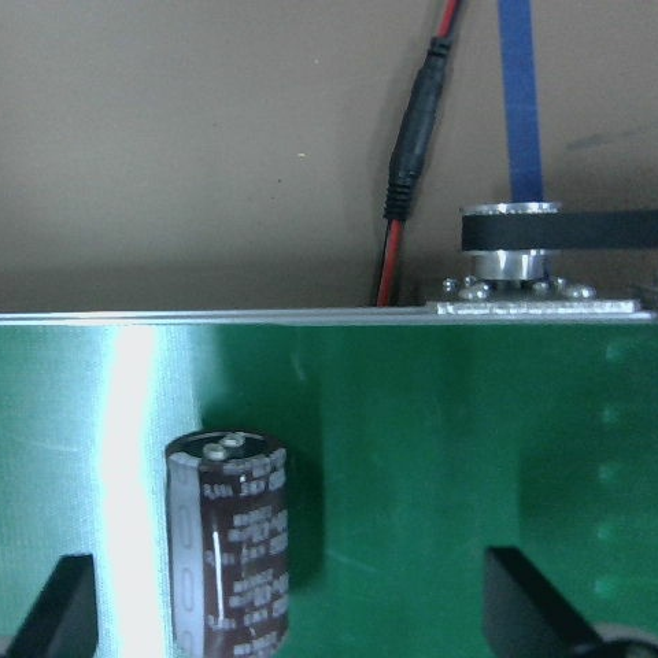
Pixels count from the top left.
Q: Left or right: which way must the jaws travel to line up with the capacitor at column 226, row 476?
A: Left
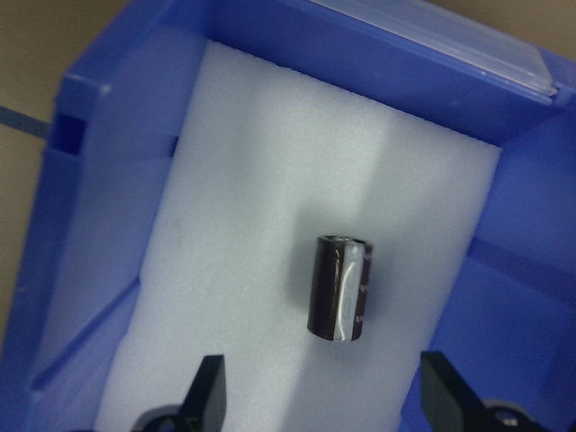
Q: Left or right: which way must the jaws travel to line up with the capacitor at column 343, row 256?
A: Right
